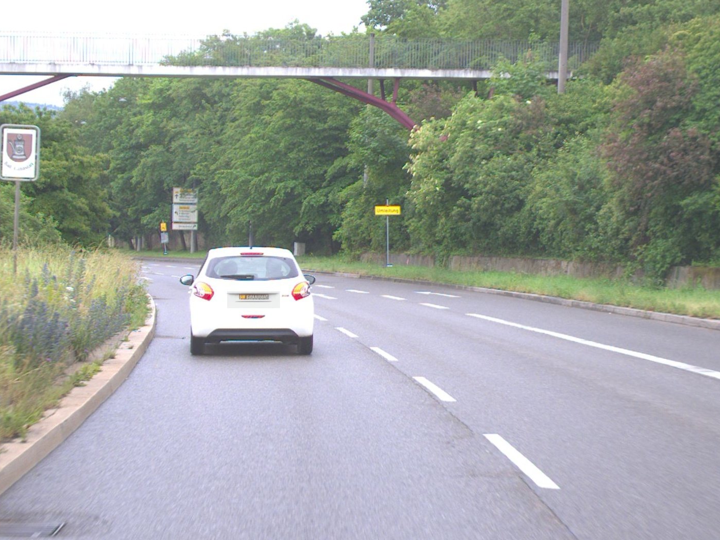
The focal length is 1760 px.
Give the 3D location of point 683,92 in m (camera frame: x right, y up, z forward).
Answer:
(7.43, 4.04, 40.37)

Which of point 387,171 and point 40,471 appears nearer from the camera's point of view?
point 40,471

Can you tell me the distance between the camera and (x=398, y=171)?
79.6 metres

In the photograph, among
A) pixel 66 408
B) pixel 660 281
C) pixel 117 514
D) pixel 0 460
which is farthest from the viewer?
pixel 660 281

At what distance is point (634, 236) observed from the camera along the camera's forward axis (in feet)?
150

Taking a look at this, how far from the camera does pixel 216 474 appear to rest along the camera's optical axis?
1174 centimetres

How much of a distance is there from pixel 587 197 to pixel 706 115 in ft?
26.8

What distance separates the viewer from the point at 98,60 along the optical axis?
70.6 m

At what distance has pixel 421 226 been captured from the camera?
75241mm

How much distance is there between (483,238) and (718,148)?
25.9 metres

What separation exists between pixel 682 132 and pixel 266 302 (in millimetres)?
19877

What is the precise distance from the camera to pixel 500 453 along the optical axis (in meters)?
12.9

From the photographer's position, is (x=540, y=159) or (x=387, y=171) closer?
(x=540, y=159)

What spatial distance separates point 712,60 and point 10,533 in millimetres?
42581

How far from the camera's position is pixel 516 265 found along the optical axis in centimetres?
5907

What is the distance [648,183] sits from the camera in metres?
39.4

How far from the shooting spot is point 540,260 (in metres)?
56.0

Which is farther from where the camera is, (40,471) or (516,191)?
(516,191)

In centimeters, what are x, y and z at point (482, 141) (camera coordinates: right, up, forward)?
(403, 419, 5771)

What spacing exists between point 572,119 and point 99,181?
16.4 metres

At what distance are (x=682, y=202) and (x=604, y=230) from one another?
26.0 ft

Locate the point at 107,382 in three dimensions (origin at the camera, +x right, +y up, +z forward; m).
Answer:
(-2.53, -1.12, 17.58)

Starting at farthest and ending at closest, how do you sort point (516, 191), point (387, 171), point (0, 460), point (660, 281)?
point (387, 171) > point (516, 191) > point (660, 281) > point (0, 460)
